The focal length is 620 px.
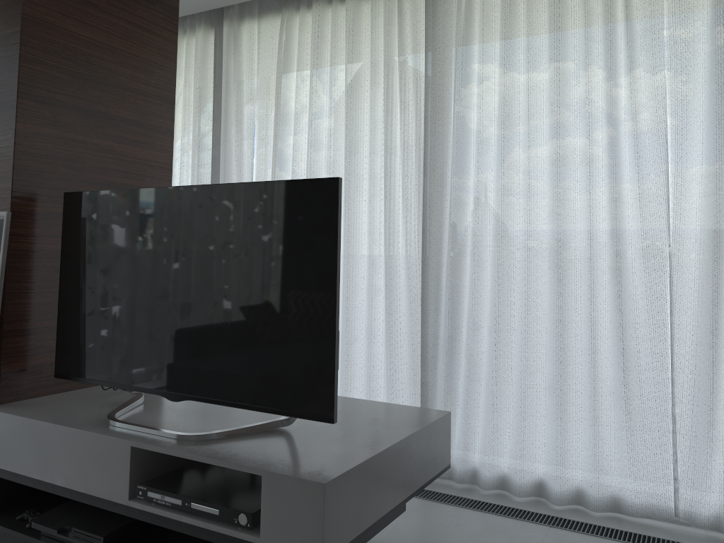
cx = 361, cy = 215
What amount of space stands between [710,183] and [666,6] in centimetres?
79

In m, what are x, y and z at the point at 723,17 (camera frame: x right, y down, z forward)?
(1.44, -0.79, 2.49)

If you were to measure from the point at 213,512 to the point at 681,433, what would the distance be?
6.18 ft

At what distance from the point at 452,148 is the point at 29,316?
1.95 m

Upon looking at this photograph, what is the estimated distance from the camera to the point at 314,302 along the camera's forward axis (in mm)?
1822

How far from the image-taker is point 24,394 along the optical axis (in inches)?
92.3

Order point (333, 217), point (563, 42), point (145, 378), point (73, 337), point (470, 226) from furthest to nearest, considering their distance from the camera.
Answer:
1. point (470, 226)
2. point (563, 42)
3. point (73, 337)
4. point (145, 378)
5. point (333, 217)

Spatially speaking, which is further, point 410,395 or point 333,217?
point 410,395

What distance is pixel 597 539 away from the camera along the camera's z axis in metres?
2.39

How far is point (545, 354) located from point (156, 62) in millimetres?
2251

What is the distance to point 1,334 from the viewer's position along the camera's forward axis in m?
2.28

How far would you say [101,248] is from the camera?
2.28 metres

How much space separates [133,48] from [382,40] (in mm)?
1277

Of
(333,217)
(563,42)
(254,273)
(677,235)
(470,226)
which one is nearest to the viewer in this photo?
(333,217)

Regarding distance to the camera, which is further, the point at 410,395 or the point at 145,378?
the point at 410,395

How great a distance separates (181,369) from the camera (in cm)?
205

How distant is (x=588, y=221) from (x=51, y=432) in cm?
222

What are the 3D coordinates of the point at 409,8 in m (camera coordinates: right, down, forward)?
(0.25, -1.09, 3.28)

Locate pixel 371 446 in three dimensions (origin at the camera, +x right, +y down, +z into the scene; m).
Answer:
(0.03, 0.68, 1.84)

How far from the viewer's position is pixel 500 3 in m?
3.04

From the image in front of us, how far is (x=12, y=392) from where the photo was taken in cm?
231

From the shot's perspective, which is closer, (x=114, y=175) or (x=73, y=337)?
(x=73, y=337)

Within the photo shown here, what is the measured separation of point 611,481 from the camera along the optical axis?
2.64 meters
